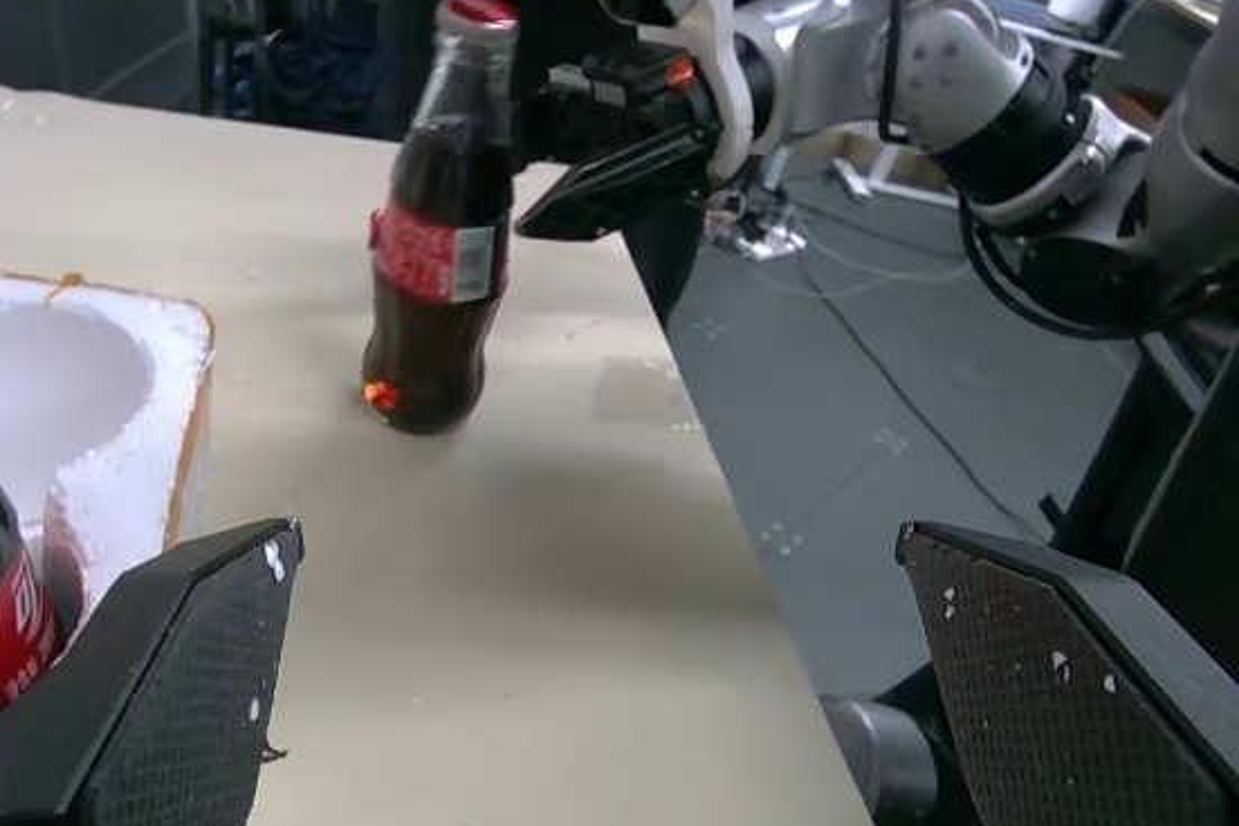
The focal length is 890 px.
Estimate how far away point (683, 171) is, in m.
0.342
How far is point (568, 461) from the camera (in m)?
0.412
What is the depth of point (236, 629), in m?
0.082
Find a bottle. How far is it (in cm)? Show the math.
Location: (443, 225)
Endpoints: (385, 209), (508, 219)
Span in pixels = sqrt((508 - 385)^2 + (219 - 209)^2) = 123 px
True span ≈ 5.0 cm
Depth = focal length * true span / span in pixels = 890 * 5.0 / 123 = 36.2 cm
